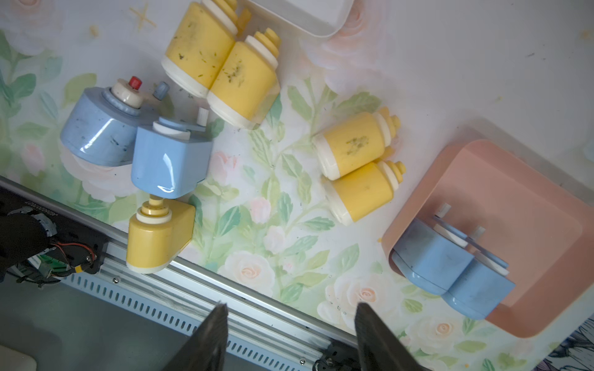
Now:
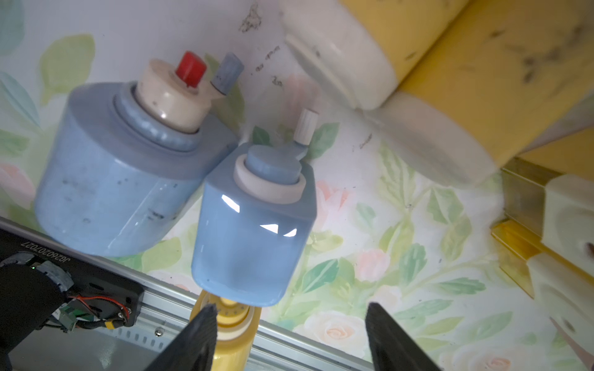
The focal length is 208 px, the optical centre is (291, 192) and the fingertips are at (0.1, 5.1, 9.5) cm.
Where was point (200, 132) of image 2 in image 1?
[139, 108]
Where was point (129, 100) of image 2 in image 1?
[106, 88]
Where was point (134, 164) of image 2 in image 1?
[104, 111]
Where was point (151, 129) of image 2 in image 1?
[114, 100]
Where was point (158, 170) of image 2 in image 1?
[117, 117]
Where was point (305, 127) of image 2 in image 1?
[201, 116]
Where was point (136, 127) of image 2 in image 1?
[109, 101]
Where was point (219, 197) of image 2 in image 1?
[142, 131]
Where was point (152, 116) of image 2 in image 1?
[117, 99]
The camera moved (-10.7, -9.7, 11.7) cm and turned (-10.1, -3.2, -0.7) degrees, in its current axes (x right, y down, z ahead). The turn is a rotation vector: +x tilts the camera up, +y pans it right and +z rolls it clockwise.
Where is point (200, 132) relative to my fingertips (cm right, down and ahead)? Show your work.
In image 1: (139, 108)
Lens distortion: small, but non-square pixels can throw off triangulation
Estimated depth ≈ 9.9 cm
Right of the camera ≈ -4.3 cm
Down from the camera ≈ -2.7 cm
From the fingertips = (right, down, depth) − fingertips = (-4.3, -2.7, 9.9) − (0.1, 5.1, 9.5) = (-4.4, -7.8, 0.4) cm
Is that point where the fingertips would close? no
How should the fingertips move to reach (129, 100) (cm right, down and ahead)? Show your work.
In image 1: (106, 88)
Lens distortion: small, but non-square pixels can throw off triangulation
Estimated depth ≈ 8.0 cm
Right of the camera ≈ -6.3 cm
Down from the camera ≈ -3.3 cm
From the fingertips = (right, down, depth) − fingertips = (-6.3, -3.3, 8.0) − (0.1, 5.1, 9.5) = (-6.4, -8.4, -1.5) cm
Is that point where the fingertips would close? no
